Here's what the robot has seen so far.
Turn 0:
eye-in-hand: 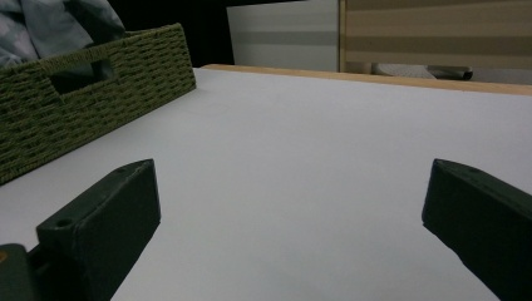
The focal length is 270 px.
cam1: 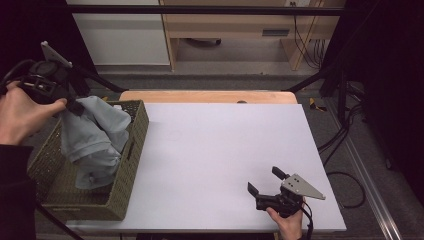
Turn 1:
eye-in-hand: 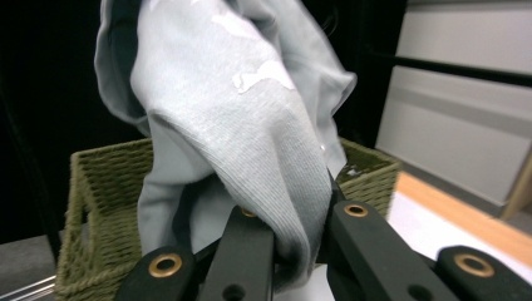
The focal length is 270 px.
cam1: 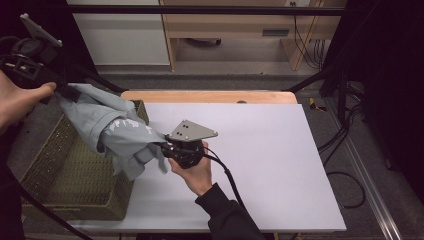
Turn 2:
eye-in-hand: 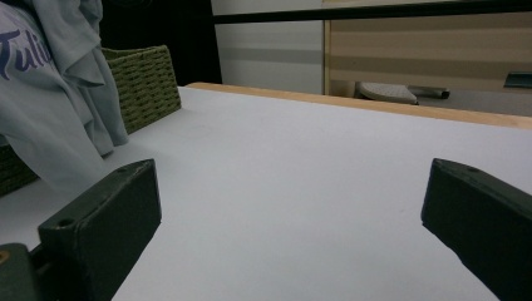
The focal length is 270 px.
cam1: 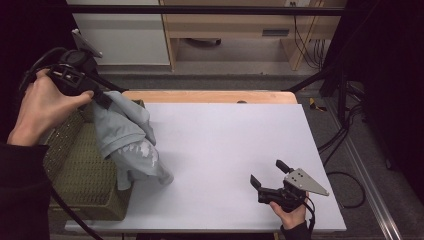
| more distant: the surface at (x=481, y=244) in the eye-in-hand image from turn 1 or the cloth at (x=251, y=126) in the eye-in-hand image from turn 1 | the surface at (x=481, y=244) in the eye-in-hand image from turn 1 |
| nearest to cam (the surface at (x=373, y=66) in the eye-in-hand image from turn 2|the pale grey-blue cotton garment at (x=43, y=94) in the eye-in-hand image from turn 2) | the pale grey-blue cotton garment at (x=43, y=94) in the eye-in-hand image from turn 2 |
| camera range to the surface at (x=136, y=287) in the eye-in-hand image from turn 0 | 19.0cm |
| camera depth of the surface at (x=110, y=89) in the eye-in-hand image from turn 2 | 37.3cm |
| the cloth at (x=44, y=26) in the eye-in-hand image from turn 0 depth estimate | 35.3cm |
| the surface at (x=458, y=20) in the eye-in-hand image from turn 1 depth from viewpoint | 122.6cm |
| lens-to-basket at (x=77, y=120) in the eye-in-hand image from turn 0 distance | 37.7cm |
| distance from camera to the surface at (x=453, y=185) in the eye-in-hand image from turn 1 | 142.1cm |
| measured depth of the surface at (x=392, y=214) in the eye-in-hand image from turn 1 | 44.0cm |
